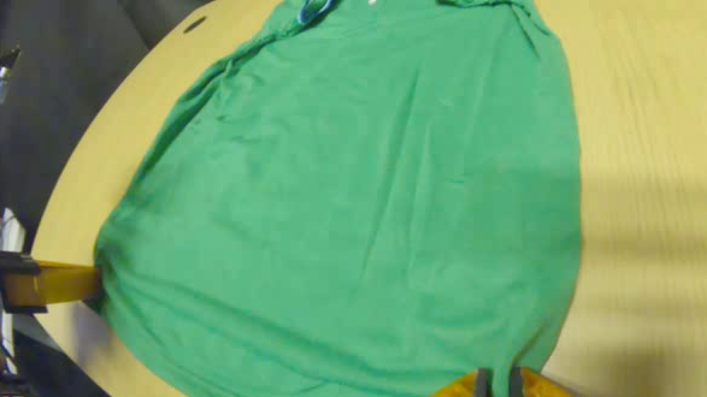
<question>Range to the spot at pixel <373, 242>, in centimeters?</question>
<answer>That's 19.7 cm.</answer>
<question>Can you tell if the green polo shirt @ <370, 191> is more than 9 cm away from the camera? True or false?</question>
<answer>True</answer>
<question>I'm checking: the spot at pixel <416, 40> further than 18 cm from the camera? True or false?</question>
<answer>True</answer>
